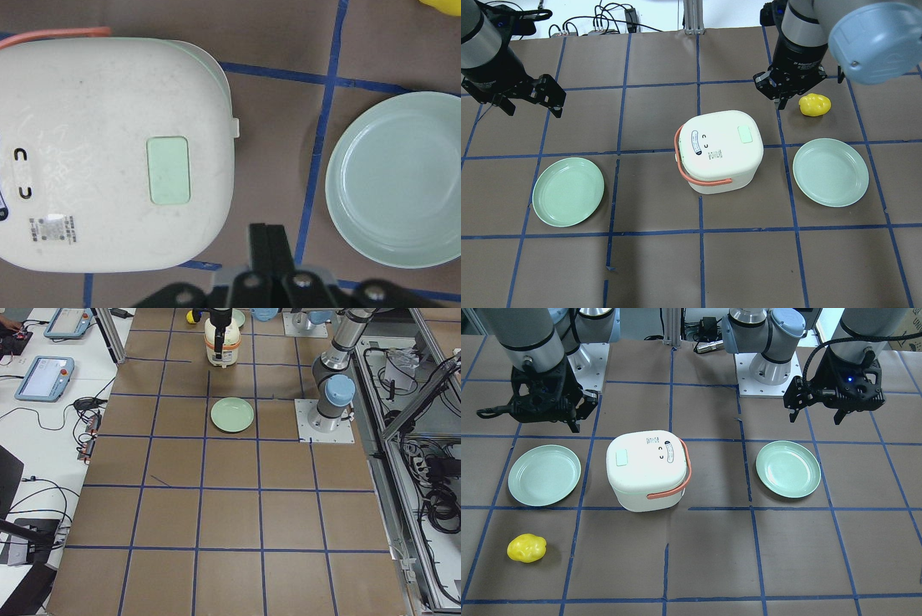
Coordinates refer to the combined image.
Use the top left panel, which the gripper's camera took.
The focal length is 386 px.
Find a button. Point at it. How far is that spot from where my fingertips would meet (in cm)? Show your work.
Where the fingertips would meet: at (266, 250), depth ≈ 16.0 cm
Button: at (169, 171), depth ≈ 24.5 cm
Forward = object depth - fingertip depth = 24.5 - 16.0 = 8.5 cm
Right of the fingertips ≈ -5.6 cm
Down from the fingertips ≈ -1.8 cm
Straight-line distance = √(forward² + right² + down²) = √(8.5² + (-5.6)² + (-1.8)²) = 10.3 cm
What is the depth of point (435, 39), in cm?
41.4
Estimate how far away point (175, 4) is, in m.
0.41
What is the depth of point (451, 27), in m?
0.41
